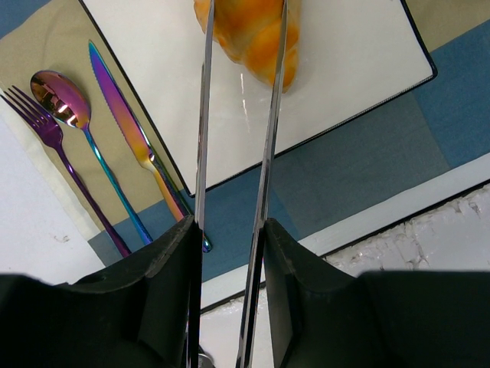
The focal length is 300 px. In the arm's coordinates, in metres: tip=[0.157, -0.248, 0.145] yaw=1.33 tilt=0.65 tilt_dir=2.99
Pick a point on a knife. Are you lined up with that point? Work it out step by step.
Knife: pixel (119, 100)
Where the gripper would land if lowered vertically: (245, 175)
Error right in the image ≈ -0.114 m
Error up in the image ≈ 0.065 m
Image right, in the arm's axes = (cos(yaw), sin(yaw)) = (cos(1.33), sin(1.33)) = (0.238, 0.971)
Image up, in the arm's axes = (-sin(yaw), cos(yaw)) = (-0.971, 0.238)
Move = error right × image right + error up × image up = -0.114 × (0.238, 0.971) + 0.065 × (-0.971, 0.238) = (-0.090, -0.095) m
Target = tip + move = (0.157, -0.248) + (-0.090, -0.095) = (0.067, -0.343) m
Length of the move = √((-0.090)² + (-0.095)²) = 0.131 m
Lined up (within 0.02 m)? 0.131 ≥ 0.02, so no
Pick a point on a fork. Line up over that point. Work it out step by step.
Fork: pixel (48, 133)
Where the gripper would land if lowered vertically: (245, 175)
Error right in the image ≈ -0.187 m
Error up in the image ≈ 0.036 m
Image right, in the arm's axes = (cos(yaw), sin(yaw)) = (cos(1.33), sin(1.33)) = (0.238, 0.971)
Image up, in the arm's axes = (-sin(yaw), cos(yaw)) = (-0.971, 0.238)
Move = error right × image right + error up × image up = -0.187 × (0.238, 0.971) + 0.036 × (-0.971, 0.238) = (-0.079, -0.173) m
Target = tip + move = (0.157, -0.248) + (-0.079, -0.173) = (0.078, -0.421) m
Length of the move = √((-0.079)² + (-0.173)²) = 0.190 m
Lined up before the move (within 0.02 m)? 0.190 ≥ 0.02, so no
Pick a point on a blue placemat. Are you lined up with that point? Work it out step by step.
Blue placemat: pixel (367, 161)
Where the gripper would land if lowered vertically: (245, 175)
Error right in the image ≈ 0.105 m
Error up in the image ≈ 0.016 m
Image right, in the arm's axes = (cos(yaw), sin(yaw)) = (cos(1.33), sin(1.33)) = (0.238, 0.971)
Image up, in the arm's axes = (-sin(yaw), cos(yaw)) = (-0.971, 0.238)
Move = error right × image right + error up × image up = 0.105 × (0.238, 0.971) + 0.016 × (-0.971, 0.238) = (0.009, 0.106) m
Target = tip + move = (0.157, -0.248) + (0.009, 0.106) = (0.166, -0.142) m
Length of the move = √(0.009² + 0.106²) = 0.106 m
Lined up (within 0.02 m)? 0.106 ≥ 0.02, so no
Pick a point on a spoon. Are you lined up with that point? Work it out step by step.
Spoon: pixel (57, 95)
Where the gripper would land if lowered vertically: (245, 175)
Error right in the image ≈ -0.160 m
Error up in the image ≈ 0.069 m
Image right, in the arm's axes = (cos(yaw), sin(yaw)) = (cos(1.33), sin(1.33)) = (0.238, 0.971)
Image up, in the arm's axes = (-sin(yaw), cos(yaw)) = (-0.971, 0.238)
Move = error right × image right + error up × image up = -0.160 × (0.238, 0.971) + 0.069 × (-0.971, 0.238) = (-0.105, -0.139) m
Target = tip + move = (0.157, -0.248) + (-0.105, -0.139) = (0.052, -0.387) m
Length of the move = √((-0.105)² + (-0.139)²) = 0.174 m
Lined up (within 0.02 m)? 0.174 ≥ 0.02, so no
